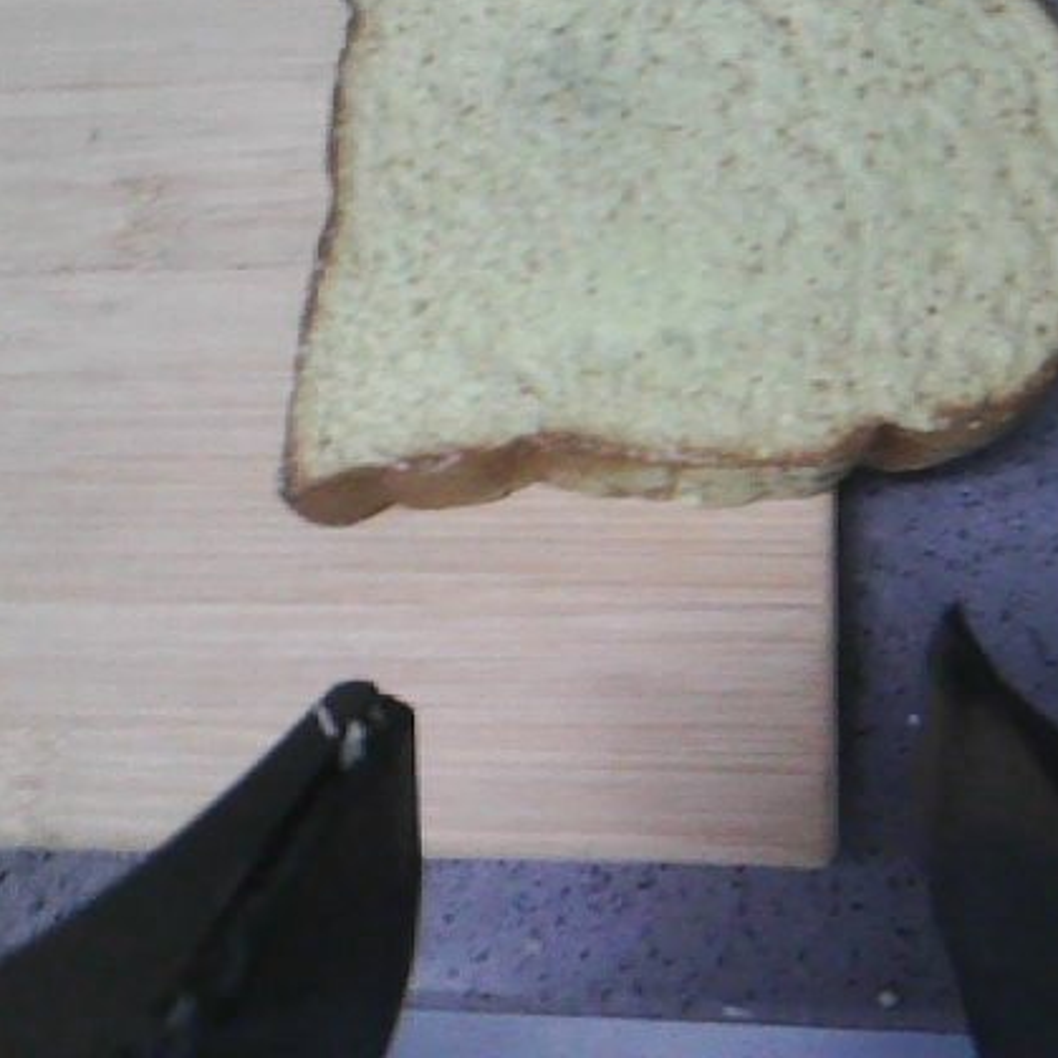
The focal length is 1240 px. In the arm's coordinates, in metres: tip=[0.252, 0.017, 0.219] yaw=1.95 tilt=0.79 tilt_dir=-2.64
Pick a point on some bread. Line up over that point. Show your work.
Bread: pixel (705, 218)
Spot straight below the gripper: (737, 856)
Offset right in the picture ≈ 0.002 m
Offset up in the picture ≈ 0.107 m
Picture right, in the arm's axes = (cos(yaw), sin(yaw)) = (cos(1.95), sin(1.95)) = (-0.370, 0.929)
Picture up, in the arm's axes = (-sin(yaw), cos(yaw)) = (-0.929, -0.370)
Move = offset right × picture right + offset up × picture up = 0.002 × (-0.370, 0.929) + 0.107 × (-0.929, -0.370) = (-0.100, -0.038) m
New position = tip + move = (0.252, 0.017) + (-0.100, -0.038) = (0.152, -0.021) m
Distance to move = √((-0.100)² + (-0.038)²) = 0.107 m
Lined up before moving (within 0.02 m)? 0.107 ≥ 0.02, so no
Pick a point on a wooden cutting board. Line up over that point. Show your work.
Wooden cutting board: pixel (89, 614)
Spot straight below the gripper: (737, 856)
Offset right in the picture ≈ -0.116 m
Offset up in the picture ≈ 0.045 m
Picture right, in the arm's axes = (cos(yaw), sin(yaw)) = (cos(1.95), sin(1.95)) = (-0.370, 0.929)
Picture up, in the arm's axes = (-sin(yaw), cos(yaw)) = (-0.929, -0.370)
Move = offset right × picture right + offset up × picture up = -0.116 × (-0.370, 0.929) + 0.045 × (-0.929, -0.370) = (0.001, -0.124) m
New position = tip + move = (0.252, 0.017) + (0.001, -0.124) = (0.253, -0.107) m
Distance to move = √(0.001² + (-0.124)²) = 0.124 m
Lined up before moving (within 0.02 m)? 0.124 ≥ 0.02, so no
